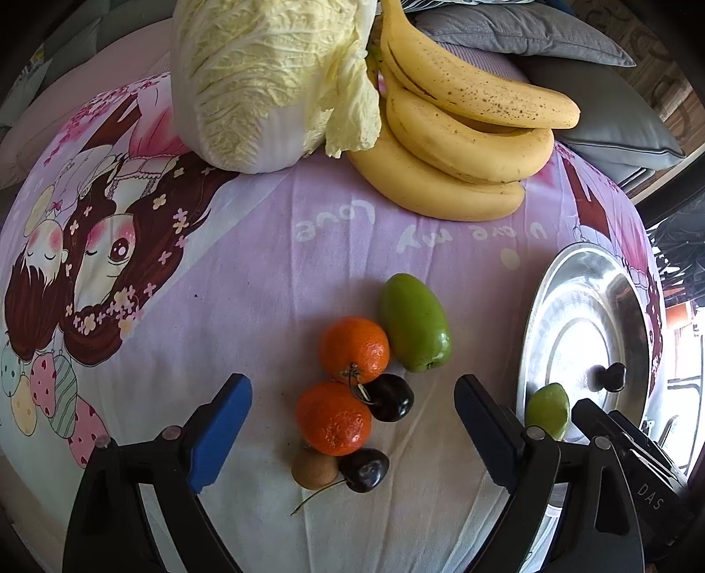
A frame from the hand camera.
<question>Distance of the surface at (388,497) relative to the surface at (232,268)?</question>
<answer>It's about 17.5 cm.</answer>
<question>How far off is the surface at (476,425) from the surface at (318,77)?</question>
<answer>Roughly 16.1 cm in a straight line.</answer>
<question>Tell me how far it is between the surface at (290,392) and the surface at (423,329).</question>
<answer>Around 8.3 cm.</answer>
<question>How far away from the viewer does the surface at (318,77) sit?</question>
<answer>Its depth is about 9.0 cm.</answer>
<question>How far is the surface at (290,392) from where the picture was taken?</question>
<answer>The camera is 14.7 cm from the surface at (290,392).</answer>
<question>how far away is the surface at (423,329) from the camera in this shot</question>
<answer>The depth is 13.7 cm.</answer>
<question>If I'm looking through this camera, how far away is the surface at (388,497)?</question>
<answer>Maybe 13.6 cm.</answer>
